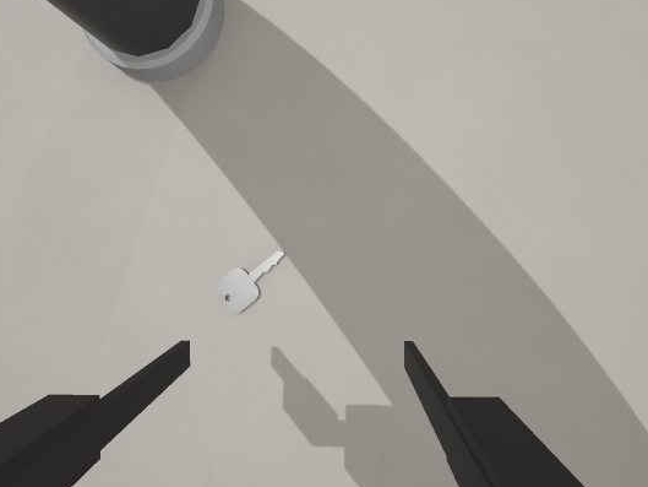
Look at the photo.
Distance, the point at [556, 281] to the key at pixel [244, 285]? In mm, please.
188 millimeters
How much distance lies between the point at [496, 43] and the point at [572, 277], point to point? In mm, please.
148 millimeters
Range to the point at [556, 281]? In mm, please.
210 millimeters
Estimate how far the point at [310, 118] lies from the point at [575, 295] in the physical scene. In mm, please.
192 millimeters
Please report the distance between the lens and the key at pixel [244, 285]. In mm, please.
231 millimeters
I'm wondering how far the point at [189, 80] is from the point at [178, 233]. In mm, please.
102 millimeters
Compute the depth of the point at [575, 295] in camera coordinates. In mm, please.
208 millimeters
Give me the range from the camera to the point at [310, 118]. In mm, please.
231 millimeters
